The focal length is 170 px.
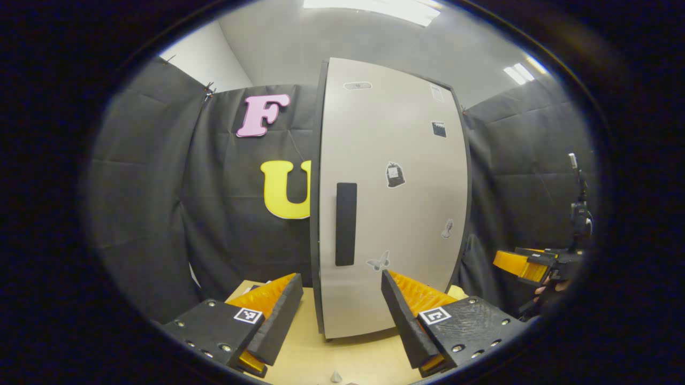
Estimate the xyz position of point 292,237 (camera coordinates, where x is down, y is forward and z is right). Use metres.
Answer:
(0.251, 0.852, -0.256)

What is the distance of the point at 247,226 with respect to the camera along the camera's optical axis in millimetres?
816

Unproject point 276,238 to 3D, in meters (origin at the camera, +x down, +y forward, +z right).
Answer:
(0.264, 0.840, -0.345)

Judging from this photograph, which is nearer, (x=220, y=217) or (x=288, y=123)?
(x=220, y=217)

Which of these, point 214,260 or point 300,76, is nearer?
point 214,260

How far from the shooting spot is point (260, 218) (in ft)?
2.72

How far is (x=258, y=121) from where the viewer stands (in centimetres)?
85.7

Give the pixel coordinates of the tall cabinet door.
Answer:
(396, 203)

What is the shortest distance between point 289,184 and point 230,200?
1.168ft

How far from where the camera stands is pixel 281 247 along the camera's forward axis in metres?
0.84

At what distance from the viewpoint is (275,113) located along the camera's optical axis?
34.48 inches

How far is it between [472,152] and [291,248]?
1.04m

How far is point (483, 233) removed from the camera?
0.55 meters

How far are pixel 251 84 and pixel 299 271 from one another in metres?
3.06

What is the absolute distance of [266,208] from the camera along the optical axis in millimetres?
838

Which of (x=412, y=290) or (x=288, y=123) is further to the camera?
(x=288, y=123)

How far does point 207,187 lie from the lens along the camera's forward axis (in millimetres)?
768

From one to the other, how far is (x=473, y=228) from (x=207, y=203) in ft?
4.54
